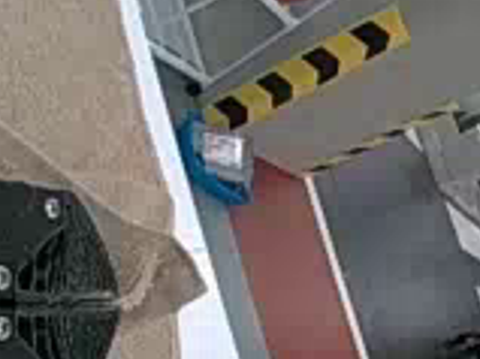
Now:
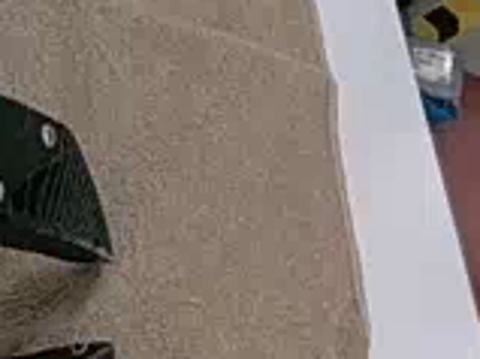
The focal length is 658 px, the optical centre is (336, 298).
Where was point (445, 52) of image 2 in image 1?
[236, 139]
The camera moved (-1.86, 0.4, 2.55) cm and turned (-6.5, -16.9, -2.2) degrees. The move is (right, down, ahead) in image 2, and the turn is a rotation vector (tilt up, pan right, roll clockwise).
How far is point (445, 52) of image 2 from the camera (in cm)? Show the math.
Same point in image 1: (236, 139)
Lens distortion: small
Corrected for the turn = (236, 139) rotated by (6.5, 16.9, 2.2) degrees = (440, 57)
Disparity in x = 440 - 445 = -5 px, too small to triangulate
Depth by eye ≈ 213.3 cm
